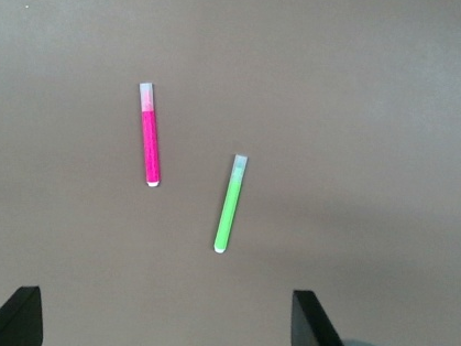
Q: Determine if the end effector, advanced 12in along its pointing direction, would still be short of the magenta-pink pen at (151, 159). Reply YES or NO.
A: YES
Q: whats the distance gripper tips -> the green pen at (239, 162)
Use inches. Roughly is fine. Number only.
A: 16
Q: hmm, the magenta-pink pen at (151, 159)... left of my hand or right?
A: left
